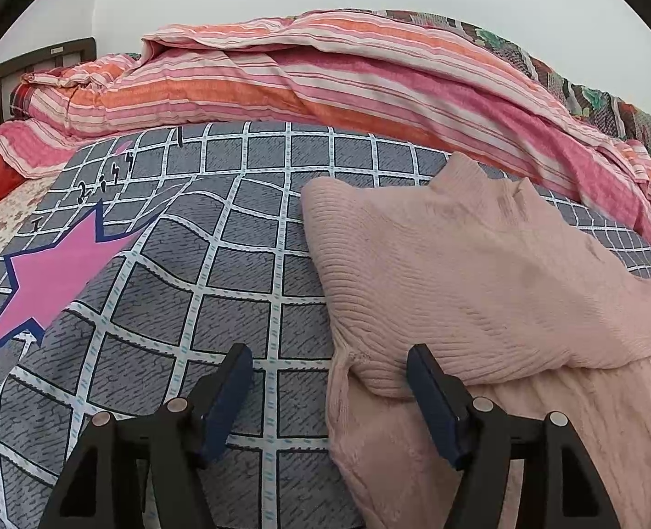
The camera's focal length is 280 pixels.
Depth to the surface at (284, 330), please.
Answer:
5.0in.
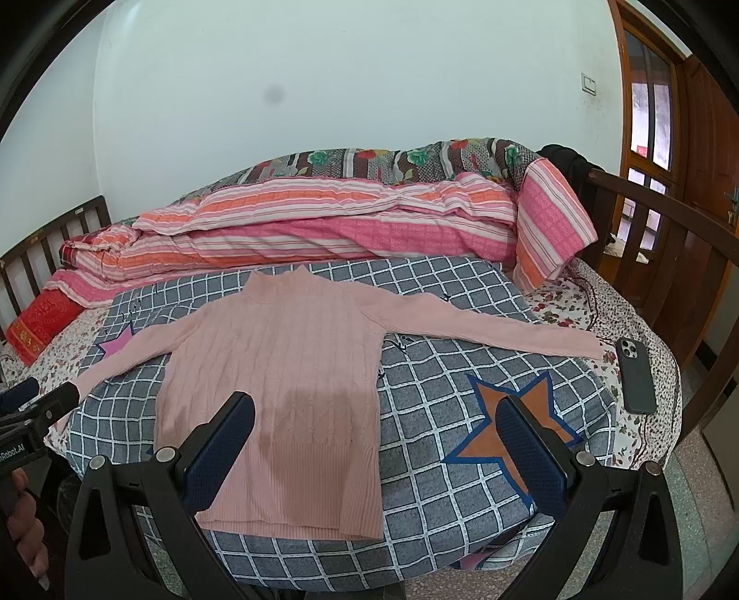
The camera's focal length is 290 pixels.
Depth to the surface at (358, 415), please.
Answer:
12.4in.
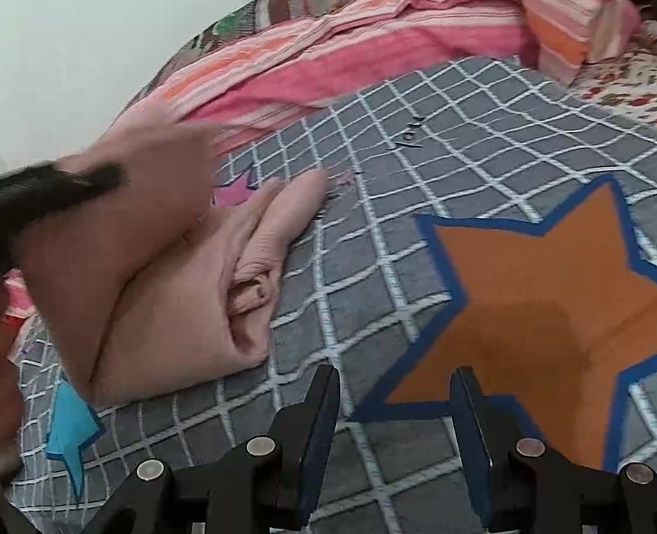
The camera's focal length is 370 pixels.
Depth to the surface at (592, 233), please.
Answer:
6.0in.
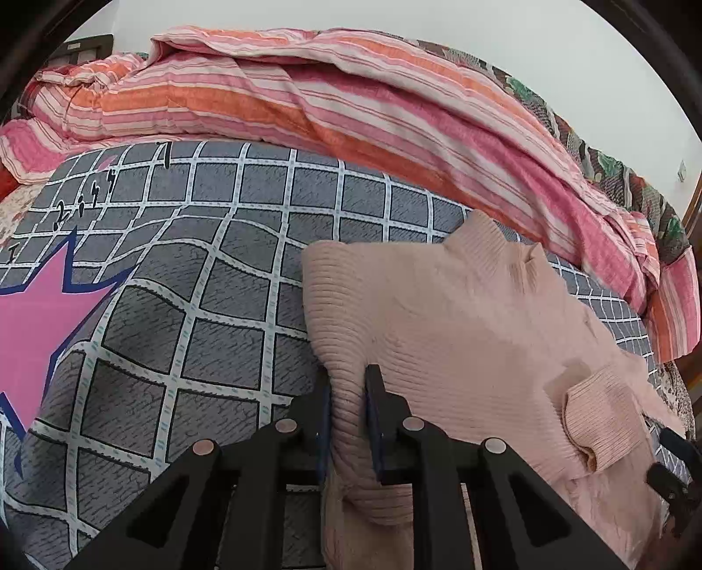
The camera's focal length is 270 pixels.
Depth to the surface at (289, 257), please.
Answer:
6.9in.
